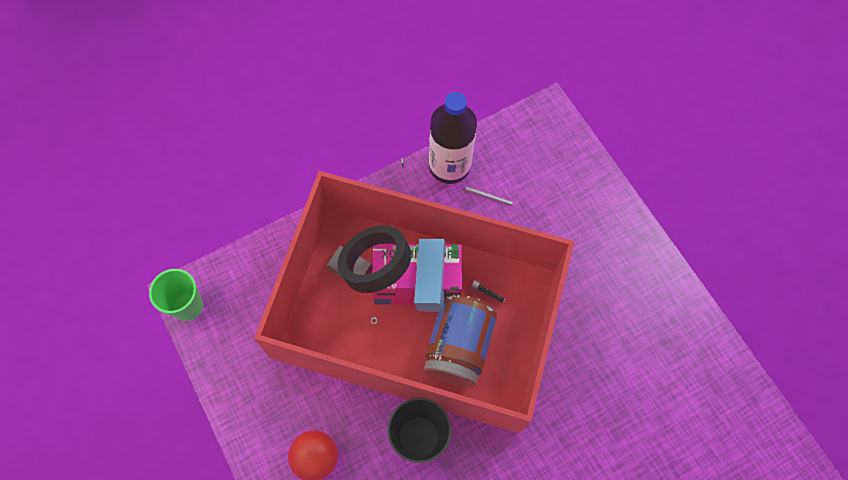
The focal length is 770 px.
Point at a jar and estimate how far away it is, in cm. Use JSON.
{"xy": [460, 341], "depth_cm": 106.2}
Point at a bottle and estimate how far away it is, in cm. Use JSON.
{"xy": [452, 139], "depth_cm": 111.2}
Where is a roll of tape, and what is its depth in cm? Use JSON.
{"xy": [383, 275], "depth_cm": 103.1}
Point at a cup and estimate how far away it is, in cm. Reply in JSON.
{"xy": [419, 430], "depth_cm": 109.8}
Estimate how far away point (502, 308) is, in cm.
116.6
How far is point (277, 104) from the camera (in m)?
2.09
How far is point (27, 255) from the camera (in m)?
1.93
